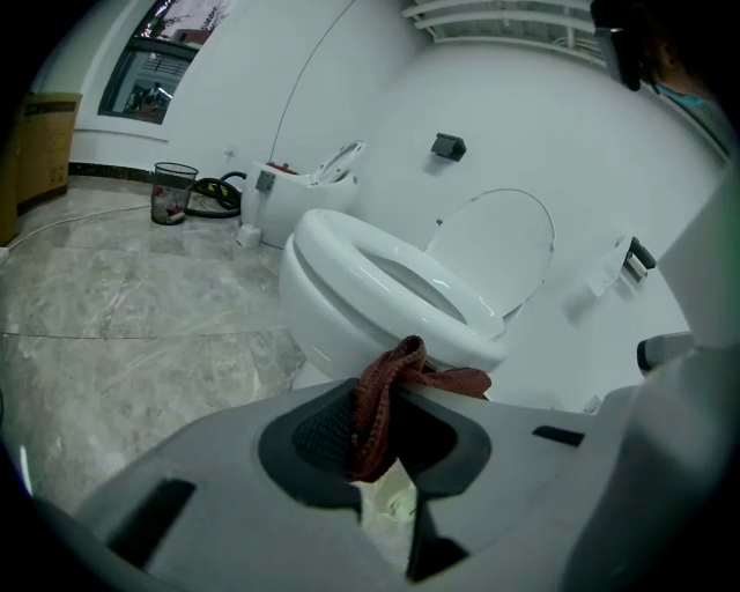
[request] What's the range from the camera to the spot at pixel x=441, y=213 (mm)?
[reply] 912 mm
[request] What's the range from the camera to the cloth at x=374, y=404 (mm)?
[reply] 94 mm
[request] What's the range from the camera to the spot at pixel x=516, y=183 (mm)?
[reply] 643 mm
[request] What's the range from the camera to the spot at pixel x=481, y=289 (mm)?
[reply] 460 mm
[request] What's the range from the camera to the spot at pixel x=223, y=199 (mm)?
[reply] 1008 mm
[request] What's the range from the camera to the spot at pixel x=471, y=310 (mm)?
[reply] 366 mm
